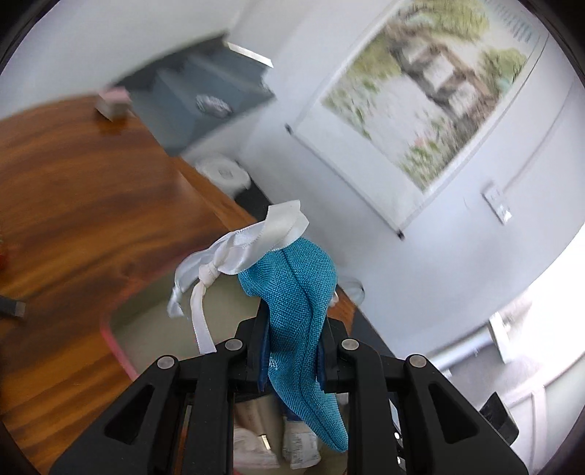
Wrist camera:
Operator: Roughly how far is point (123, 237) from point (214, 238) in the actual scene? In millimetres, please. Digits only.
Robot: 130
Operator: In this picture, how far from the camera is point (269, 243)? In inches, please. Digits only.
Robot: 3.7
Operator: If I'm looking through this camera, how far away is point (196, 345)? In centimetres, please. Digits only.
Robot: 20.0
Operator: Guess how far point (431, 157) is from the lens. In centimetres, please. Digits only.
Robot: 76.7
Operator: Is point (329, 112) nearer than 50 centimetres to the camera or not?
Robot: nope
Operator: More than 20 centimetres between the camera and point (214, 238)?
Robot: yep
